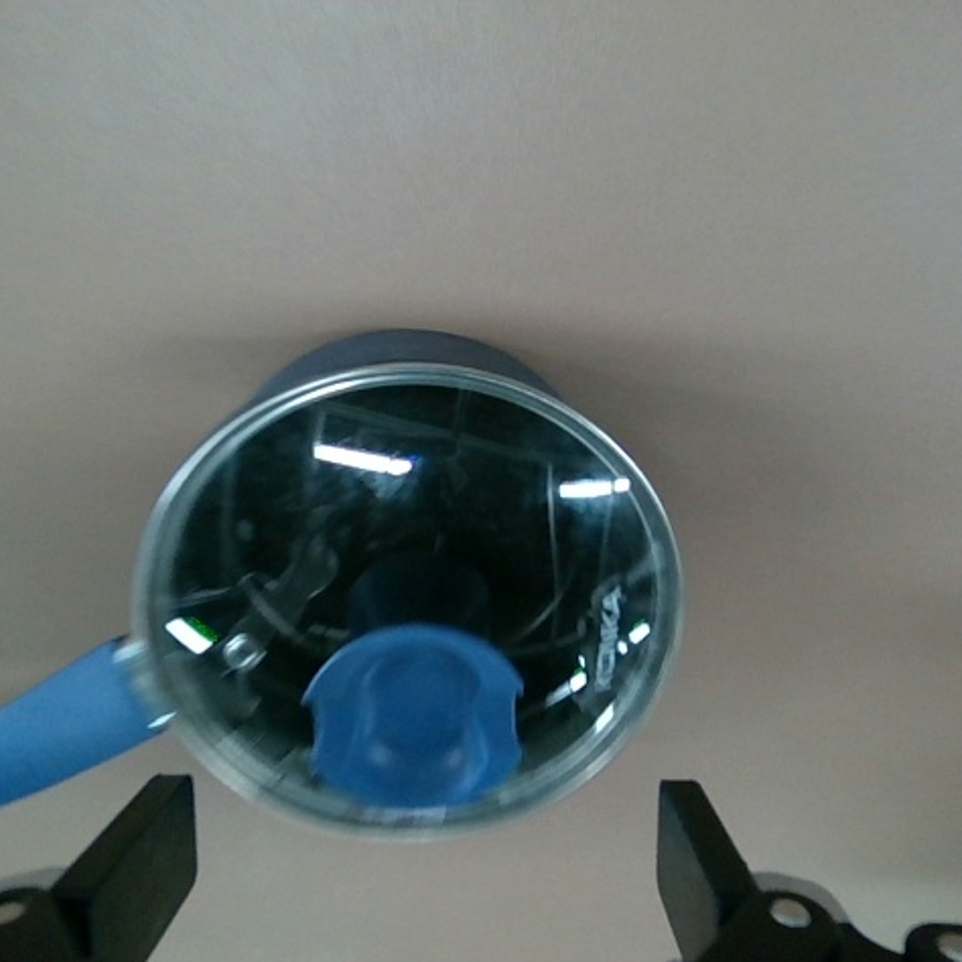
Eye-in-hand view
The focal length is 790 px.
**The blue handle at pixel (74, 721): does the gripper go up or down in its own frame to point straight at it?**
Down.

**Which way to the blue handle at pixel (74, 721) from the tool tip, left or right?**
Left.

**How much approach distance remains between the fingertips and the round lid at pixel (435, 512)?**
4.3 in.

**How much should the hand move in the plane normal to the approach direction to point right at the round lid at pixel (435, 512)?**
0.2 in to the left / 1.9 in up.

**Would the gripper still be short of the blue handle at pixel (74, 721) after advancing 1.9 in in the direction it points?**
Yep.

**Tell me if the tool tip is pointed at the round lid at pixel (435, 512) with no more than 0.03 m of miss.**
Nope.

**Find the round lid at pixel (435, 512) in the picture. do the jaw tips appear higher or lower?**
Lower.

